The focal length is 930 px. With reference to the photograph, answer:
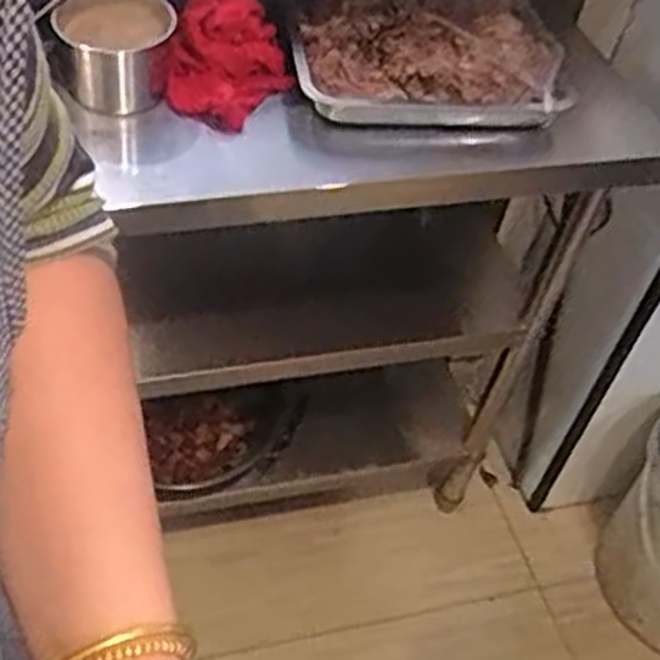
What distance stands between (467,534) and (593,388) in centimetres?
30.5

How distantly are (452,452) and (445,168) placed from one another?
0.601m

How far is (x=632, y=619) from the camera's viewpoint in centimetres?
140.9

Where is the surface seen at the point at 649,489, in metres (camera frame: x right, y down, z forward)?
(0.409, 0.204, 1.258)

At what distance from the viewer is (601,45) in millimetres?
1081

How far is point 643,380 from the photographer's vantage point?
1.386m

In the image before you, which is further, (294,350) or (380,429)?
(380,429)

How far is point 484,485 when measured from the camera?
1.562m

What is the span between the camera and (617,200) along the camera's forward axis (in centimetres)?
127.2

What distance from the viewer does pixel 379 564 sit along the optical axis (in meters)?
1.500

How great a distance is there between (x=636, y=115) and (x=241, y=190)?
17.79 inches

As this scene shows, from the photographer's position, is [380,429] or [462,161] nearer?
[462,161]

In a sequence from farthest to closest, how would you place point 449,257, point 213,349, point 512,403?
point 512,403, point 449,257, point 213,349

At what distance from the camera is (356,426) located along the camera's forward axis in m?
1.357

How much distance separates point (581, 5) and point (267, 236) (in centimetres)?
46.0

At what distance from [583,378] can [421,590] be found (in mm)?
407

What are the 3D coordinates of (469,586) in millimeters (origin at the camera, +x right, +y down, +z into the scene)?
(209, 387, 1468)

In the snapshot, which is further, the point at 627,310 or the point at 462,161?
the point at 627,310

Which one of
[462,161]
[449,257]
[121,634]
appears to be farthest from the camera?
[449,257]

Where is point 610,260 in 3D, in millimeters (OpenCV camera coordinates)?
(389, -99, 1335)

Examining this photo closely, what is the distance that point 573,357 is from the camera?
1450 mm

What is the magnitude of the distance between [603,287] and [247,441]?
0.551 meters

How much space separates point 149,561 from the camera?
34.9 cm
